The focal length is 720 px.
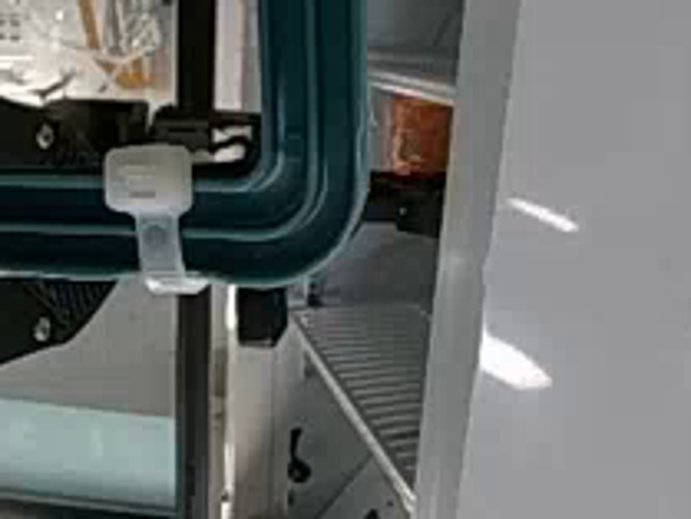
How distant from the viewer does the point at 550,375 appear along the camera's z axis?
12.70 inches

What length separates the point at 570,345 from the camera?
321 millimetres

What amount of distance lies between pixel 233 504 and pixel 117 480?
14.3cm

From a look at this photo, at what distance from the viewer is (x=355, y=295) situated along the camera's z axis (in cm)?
80.4

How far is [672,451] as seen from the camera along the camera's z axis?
0.364 meters

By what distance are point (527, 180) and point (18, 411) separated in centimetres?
76.5

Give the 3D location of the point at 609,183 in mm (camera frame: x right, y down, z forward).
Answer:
(112, -33, 301)

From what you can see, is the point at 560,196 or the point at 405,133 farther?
the point at 405,133

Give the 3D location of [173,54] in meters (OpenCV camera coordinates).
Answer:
(-0.177, -0.212, 0.729)

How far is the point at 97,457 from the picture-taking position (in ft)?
2.846

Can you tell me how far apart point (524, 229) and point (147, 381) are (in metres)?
0.644

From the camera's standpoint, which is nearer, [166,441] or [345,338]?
[345,338]

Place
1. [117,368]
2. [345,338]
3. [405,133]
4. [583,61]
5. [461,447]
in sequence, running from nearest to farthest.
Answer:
1. [583,61]
2. [461,447]
3. [405,133]
4. [345,338]
5. [117,368]

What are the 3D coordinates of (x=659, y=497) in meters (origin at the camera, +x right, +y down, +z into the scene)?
(0.163, 0.123, 0.372)

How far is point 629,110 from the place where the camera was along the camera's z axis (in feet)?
0.962

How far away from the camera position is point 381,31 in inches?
29.13

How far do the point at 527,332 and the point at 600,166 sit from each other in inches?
3.03

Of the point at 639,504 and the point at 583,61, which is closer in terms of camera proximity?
the point at 583,61

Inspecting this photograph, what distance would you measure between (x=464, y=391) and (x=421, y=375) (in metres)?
0.351

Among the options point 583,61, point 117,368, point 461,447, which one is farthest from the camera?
point 117,368

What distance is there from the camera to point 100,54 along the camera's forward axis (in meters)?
0.731

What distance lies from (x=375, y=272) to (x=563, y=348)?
487mm

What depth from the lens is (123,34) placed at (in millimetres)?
726
